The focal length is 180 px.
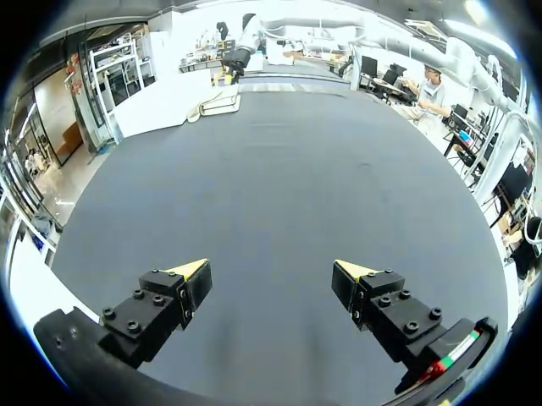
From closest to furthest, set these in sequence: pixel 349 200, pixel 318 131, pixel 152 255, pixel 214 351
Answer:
pixel 214 351 < pixel 152 255 < pixel 349 200 < pixel 318 131

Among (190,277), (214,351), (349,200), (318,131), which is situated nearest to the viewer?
(190,277)

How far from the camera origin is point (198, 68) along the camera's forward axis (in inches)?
155.14

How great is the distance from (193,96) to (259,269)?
686 millimetres

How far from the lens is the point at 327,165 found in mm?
378

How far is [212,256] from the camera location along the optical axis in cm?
24.3

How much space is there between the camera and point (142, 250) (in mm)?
240

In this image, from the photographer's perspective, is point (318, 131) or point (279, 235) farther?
point (318, 131)

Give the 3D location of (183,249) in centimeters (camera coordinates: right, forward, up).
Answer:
(-13.5, 24.8, -7.4)

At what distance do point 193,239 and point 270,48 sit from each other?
7.523ft

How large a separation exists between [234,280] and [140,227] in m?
0.210

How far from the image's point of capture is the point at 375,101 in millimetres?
804

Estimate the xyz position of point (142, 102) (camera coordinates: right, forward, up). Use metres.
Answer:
(-0.451, 0.439, 0.350)

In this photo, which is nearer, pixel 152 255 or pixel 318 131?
pixel 152 255

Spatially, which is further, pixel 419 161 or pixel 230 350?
pixel 419 161

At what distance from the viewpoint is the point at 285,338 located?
0.170 m

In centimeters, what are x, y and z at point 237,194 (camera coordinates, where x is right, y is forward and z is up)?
(-6.0, 32.1, 1.3)

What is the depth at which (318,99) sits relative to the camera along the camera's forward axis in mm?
700

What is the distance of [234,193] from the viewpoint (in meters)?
0.324

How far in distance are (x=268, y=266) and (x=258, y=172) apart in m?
0.195

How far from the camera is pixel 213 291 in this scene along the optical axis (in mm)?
210

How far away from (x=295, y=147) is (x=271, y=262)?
0.289 m

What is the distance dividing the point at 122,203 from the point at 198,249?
0.249 meters
